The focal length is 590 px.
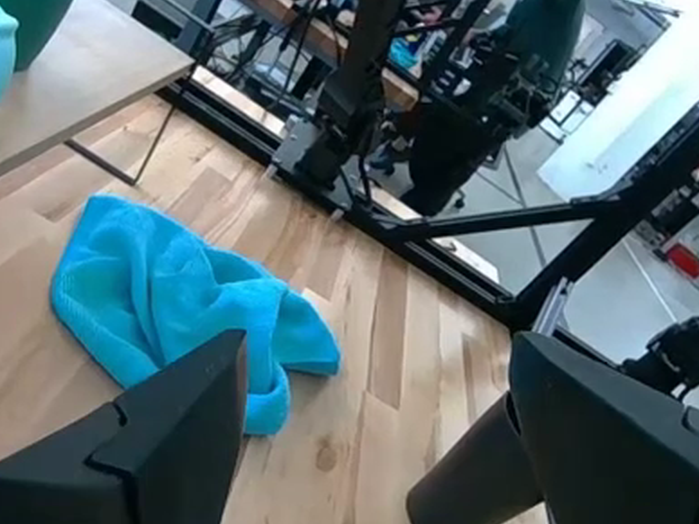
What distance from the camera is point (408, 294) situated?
764 millimetres

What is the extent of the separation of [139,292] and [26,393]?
0.113m

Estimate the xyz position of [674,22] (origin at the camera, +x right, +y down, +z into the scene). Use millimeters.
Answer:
(2568, -1895, 4612)

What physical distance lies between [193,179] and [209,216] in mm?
65

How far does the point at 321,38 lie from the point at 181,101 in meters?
1.082

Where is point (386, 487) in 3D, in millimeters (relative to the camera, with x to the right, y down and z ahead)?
(30, 186, 484)

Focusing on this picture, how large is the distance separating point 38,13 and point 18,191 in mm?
210

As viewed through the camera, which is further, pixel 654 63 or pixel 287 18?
pixel 654 63

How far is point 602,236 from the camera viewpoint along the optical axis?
2.577ft

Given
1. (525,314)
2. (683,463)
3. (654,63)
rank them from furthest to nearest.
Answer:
(654,63), (525,314), (683,463)

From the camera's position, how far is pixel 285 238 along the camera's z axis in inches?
27.11

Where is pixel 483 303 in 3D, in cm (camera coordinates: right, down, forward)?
(19.7, 6.1, 86.4)

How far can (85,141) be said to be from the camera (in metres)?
0.596

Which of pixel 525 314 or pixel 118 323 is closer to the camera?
pixel 118 323

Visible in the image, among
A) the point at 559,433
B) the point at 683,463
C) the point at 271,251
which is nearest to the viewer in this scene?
the point at 683,463

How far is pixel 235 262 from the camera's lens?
518mm

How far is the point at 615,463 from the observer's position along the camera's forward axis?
7.4cm

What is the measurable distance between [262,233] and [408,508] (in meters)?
0.336

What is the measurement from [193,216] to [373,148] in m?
0.301

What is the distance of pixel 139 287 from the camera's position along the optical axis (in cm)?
44.9

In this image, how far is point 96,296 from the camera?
1.431 feet

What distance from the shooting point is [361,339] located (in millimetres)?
625

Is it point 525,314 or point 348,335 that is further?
point 525,314
